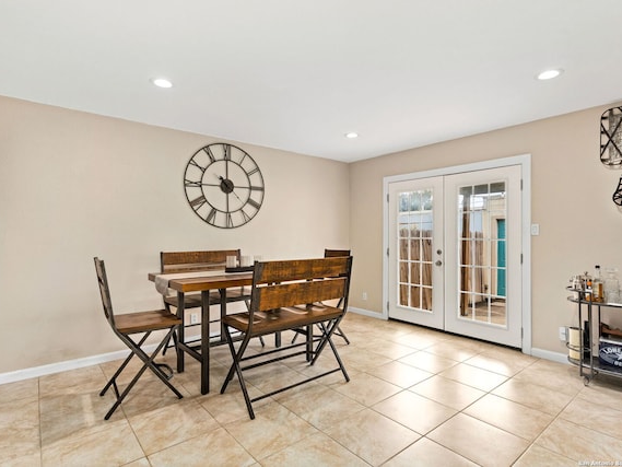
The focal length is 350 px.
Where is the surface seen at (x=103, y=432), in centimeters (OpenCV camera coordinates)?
(-122, 117, 210)

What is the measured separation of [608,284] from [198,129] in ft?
13.2

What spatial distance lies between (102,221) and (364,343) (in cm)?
283

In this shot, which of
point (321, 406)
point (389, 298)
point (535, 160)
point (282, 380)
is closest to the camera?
point (321, 406)

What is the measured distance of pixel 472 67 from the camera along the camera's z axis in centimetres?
227

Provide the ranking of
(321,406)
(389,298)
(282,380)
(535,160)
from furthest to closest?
(389,298) → (535,160) → (282,380) → (321,406)

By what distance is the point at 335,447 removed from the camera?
1908 millimetres

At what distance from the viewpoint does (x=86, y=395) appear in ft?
8.52

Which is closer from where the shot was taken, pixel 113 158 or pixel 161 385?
pixel 161 385

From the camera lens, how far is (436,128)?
358 cm

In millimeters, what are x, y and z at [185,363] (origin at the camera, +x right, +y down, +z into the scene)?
(-1127, 1171, 3196)

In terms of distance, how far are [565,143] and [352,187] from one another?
2781 millimetres

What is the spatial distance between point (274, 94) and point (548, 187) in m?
2.64

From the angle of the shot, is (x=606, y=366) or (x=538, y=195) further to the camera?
(x=538, y=195)

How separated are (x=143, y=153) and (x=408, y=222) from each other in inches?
124

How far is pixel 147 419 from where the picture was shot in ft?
7.32

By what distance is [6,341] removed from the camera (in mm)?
2881

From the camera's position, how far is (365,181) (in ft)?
16.8

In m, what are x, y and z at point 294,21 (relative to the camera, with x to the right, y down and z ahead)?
(-0.08, -1.11, 1.83)

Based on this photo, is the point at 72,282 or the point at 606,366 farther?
the point at 72,282

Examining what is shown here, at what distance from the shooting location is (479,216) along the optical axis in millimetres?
3768

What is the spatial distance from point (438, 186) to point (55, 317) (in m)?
4.06

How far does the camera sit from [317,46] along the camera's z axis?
206 cm
